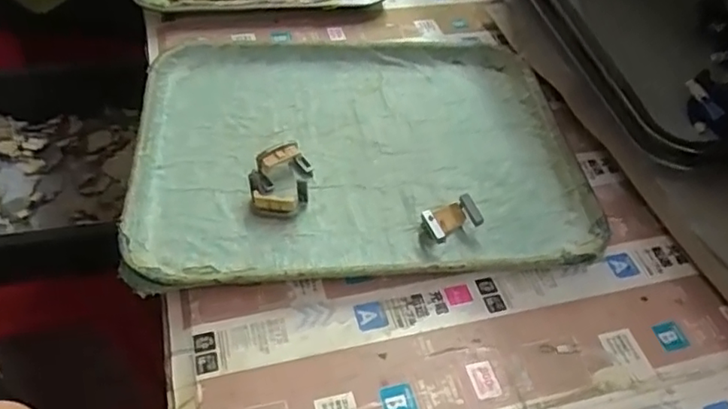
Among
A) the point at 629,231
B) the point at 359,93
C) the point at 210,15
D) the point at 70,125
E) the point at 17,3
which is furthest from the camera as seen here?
the point at 17,3

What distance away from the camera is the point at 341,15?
61.1 cm

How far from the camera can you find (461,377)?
0.37 m

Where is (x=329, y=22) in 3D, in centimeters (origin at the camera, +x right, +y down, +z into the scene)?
(-3.5, -18.5, 61.0)

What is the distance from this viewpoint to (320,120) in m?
0.51

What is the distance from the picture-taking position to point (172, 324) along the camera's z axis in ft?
1.27

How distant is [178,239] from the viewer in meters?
0.42

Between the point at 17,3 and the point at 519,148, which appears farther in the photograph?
the point at 17,3

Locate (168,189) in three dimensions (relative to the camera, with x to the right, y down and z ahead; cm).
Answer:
(-14.5, -1.1, 44.8)

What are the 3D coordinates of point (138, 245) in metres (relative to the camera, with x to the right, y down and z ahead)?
(-0.150, 0.027, 0.399)

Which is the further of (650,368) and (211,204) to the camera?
(211,204)

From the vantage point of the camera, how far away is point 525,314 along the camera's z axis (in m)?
0.40

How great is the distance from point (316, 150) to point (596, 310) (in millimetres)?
242

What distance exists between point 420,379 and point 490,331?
0.195ft

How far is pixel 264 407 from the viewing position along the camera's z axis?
0.35 m

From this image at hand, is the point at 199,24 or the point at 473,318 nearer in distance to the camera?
the point at 473,318

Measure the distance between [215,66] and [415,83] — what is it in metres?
0.18

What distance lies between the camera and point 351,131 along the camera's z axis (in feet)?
1.67

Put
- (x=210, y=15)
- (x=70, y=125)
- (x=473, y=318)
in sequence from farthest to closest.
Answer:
(x=70, y=125)
(x=210, y=15)
(x=473, y=318)

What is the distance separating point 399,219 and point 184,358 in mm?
176

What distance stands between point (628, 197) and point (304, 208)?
0.852 ft

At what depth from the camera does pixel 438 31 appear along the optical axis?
24.61 inches

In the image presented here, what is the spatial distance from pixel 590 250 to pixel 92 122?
2.238 feet
